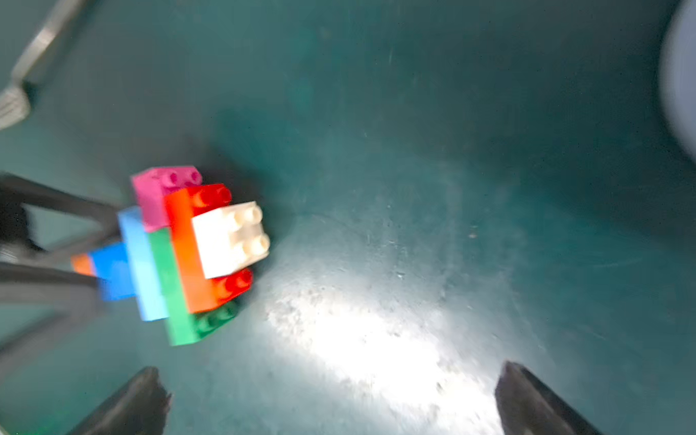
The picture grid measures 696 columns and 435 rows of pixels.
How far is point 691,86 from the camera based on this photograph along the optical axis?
0.125 m

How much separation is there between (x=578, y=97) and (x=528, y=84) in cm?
2.0

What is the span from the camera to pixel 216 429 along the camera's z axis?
0.791ft

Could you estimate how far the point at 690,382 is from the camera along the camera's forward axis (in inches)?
5.92

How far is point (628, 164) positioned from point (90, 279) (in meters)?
0.232

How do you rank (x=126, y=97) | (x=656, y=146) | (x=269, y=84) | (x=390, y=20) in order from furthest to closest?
(x=126, y=97) → (x=269, y=84) → (x=390, y=20) → (x=656, y=146)

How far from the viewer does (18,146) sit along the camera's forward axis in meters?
0.294

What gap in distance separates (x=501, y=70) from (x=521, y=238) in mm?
71

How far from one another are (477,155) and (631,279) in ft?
0.250

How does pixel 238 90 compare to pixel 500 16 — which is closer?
pixel 500 16

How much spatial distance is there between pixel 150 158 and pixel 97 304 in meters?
0.122

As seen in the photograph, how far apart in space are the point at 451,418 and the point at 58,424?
354mm

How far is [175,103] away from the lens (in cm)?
22.4

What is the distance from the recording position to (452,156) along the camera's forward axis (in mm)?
169

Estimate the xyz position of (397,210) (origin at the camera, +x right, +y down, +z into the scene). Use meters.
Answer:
(0.025, -0.004, 0.181)

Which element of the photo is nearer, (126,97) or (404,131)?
(404,131)

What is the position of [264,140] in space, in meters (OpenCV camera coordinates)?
(-0.051, -0.044, 0.203)

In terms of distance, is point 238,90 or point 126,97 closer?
point 238,90

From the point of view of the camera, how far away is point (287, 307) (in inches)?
8.30

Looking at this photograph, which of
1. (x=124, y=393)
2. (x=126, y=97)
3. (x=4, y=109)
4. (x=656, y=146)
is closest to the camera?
(x=124, y=393)

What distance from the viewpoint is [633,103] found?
0.144 metres

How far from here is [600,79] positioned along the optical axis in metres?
0.146

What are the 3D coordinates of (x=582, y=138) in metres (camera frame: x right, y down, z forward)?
(0.098, -0.032, 0.151)
